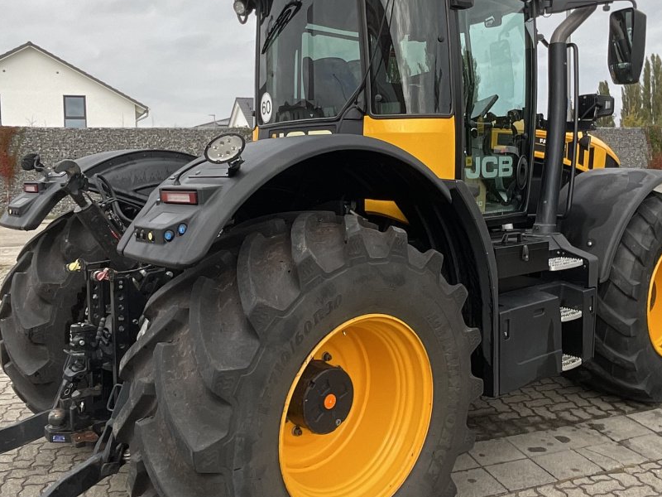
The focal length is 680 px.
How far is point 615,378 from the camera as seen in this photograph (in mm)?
3708

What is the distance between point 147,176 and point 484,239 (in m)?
1.77

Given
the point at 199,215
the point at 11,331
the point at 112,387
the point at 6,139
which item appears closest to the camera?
the point at 199,215

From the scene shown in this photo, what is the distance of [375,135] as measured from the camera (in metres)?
2.89

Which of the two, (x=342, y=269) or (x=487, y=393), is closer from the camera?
(x=342, y=269)

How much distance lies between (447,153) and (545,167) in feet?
2.81

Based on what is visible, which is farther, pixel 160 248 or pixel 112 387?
pixel 112 387

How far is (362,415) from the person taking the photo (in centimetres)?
257

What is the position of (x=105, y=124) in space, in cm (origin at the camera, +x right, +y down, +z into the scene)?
(-973, -546, 2960)

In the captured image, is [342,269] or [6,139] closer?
[342,269]

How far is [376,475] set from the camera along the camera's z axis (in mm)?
2471

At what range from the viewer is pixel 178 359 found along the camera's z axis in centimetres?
199

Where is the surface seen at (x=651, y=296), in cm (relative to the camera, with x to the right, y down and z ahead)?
(189, 27, 391)

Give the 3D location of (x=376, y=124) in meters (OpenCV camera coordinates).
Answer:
(0.20, -0.54, 2.87)

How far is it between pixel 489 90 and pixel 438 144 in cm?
53

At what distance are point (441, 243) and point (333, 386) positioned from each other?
0.88m

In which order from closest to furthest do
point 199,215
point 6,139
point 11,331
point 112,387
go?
point 199,215
point 112,387
point 11,331
point 6,139

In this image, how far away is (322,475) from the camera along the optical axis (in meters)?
2.47

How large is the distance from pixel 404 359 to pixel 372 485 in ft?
1.44

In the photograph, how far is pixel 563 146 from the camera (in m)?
3.49

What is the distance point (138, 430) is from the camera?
197 cm

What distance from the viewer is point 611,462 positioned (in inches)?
124

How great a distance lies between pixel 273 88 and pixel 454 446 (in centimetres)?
185
